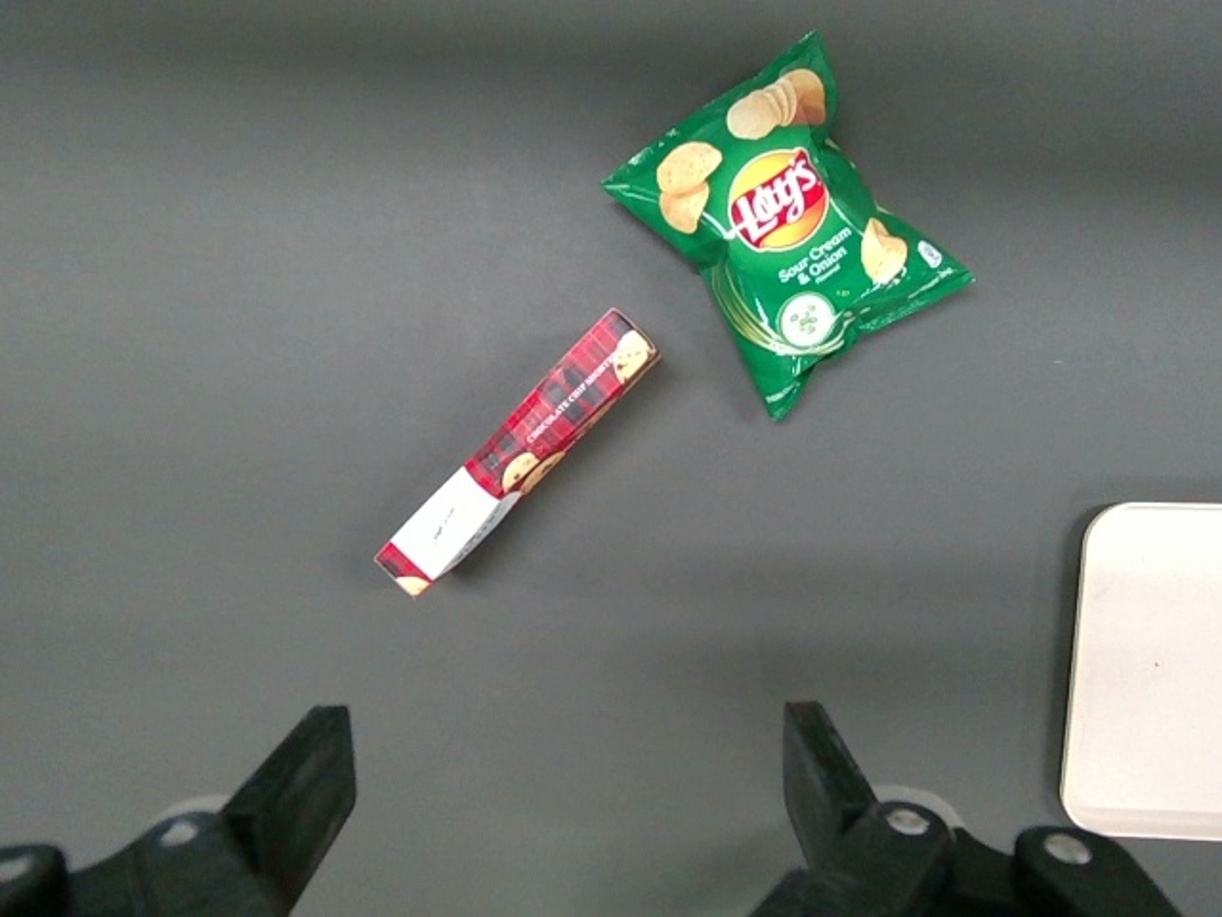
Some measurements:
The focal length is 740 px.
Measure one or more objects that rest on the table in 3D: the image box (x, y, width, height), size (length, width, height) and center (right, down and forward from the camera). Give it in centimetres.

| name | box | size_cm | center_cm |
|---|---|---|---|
| green chip bag | [603, 32, 371, 388] | [20.0, 15.8, 7.9] | [12.1, -15.6, 50.8] |

